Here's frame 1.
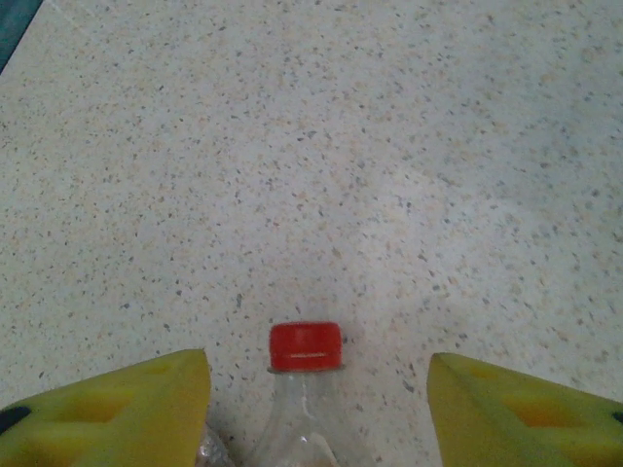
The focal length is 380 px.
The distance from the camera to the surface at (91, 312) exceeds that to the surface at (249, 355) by three centimetres.
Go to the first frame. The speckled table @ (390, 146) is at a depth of twenty centimetres.
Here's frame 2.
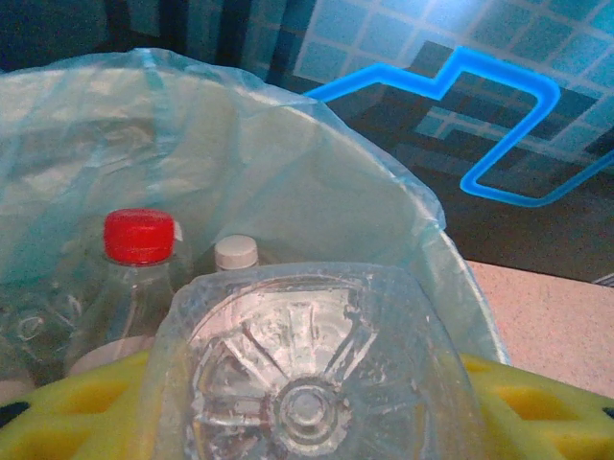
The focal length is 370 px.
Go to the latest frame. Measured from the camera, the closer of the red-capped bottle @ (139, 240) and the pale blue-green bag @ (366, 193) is the red-capped bottle.
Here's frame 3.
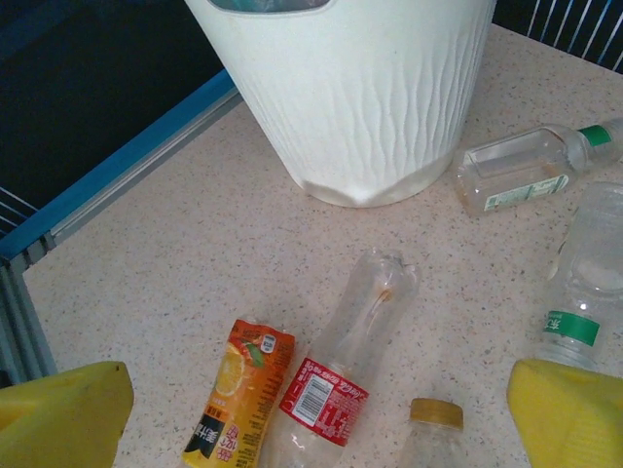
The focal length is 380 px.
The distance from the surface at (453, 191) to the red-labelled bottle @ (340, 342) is twenty centimetres.
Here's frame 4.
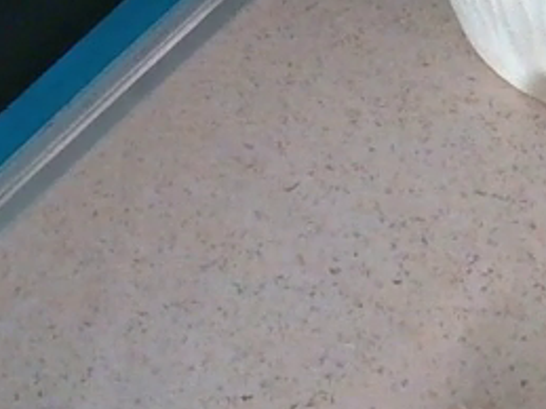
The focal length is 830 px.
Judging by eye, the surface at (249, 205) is forty-eight centimetres from the camera.
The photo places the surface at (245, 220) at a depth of forty-eight centimetres.
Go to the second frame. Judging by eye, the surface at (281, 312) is eight centimetres from the camera.
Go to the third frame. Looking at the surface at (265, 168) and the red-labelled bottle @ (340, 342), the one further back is the surface at (265, 168).
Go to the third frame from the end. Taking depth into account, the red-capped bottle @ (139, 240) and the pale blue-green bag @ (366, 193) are eleven centimetres apart.
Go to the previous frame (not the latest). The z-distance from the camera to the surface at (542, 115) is forty-three centimetres.
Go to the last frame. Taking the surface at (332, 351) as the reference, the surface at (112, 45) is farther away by eighteen centimetres.
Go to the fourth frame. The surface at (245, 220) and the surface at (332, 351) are ten centimetres apart.
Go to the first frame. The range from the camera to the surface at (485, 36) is twenty centimetres.
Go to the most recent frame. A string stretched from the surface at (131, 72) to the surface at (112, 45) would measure four centimetres.
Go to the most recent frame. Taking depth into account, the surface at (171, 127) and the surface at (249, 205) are nine centimetres apart.
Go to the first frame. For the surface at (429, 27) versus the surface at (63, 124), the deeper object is the surface at (63, 124).
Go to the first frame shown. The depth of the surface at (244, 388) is nineteen centimetres.
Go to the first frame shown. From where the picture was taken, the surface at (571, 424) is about six centimetres away.
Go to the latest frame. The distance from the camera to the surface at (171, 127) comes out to fifty-three centimetres.
